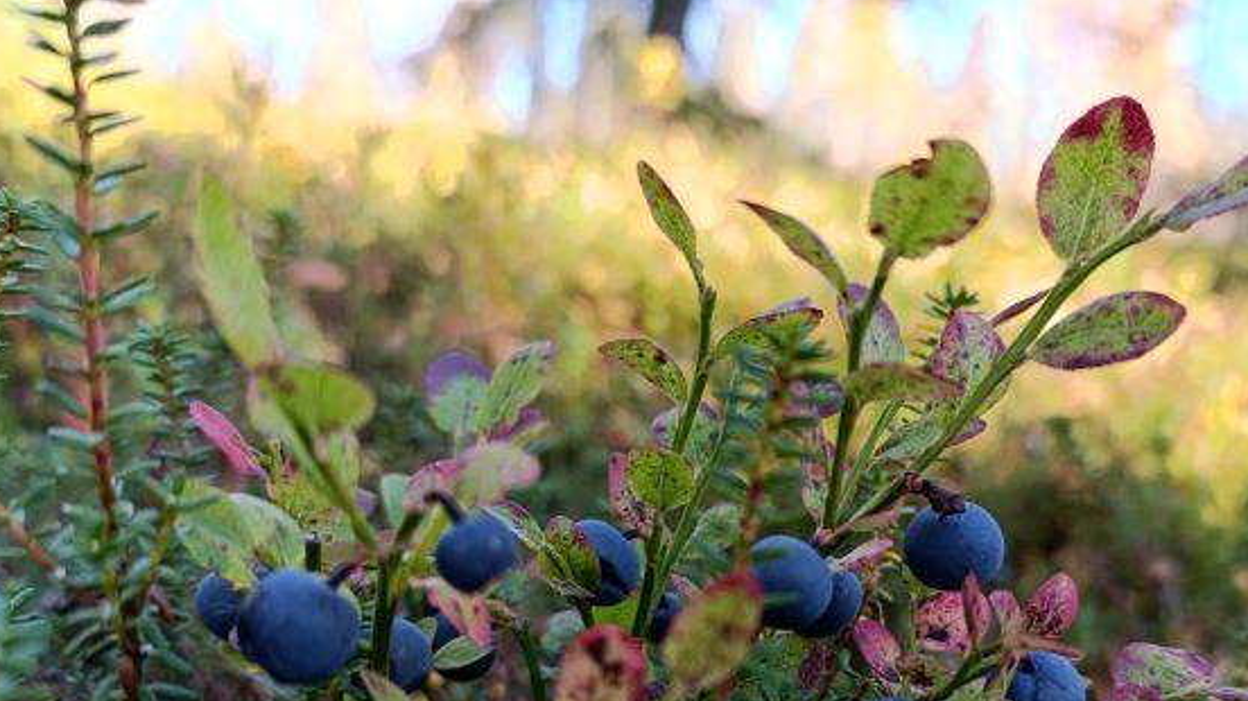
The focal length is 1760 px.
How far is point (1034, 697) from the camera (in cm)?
15.5
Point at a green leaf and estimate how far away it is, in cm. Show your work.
Pixel: (234, 279)
Edges: (204, 182), (258, 367)
Apparent size = √((258 - 204)² + (367 - 182)²) = 193 px
Physical size ≈ 1.4 cm
Distance from the camera = focal length × physical size / apparent size = 1760 × 1.4 / 193 = 12.8 cm
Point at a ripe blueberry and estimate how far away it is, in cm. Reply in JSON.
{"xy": [299, 627], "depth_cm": 13.1}
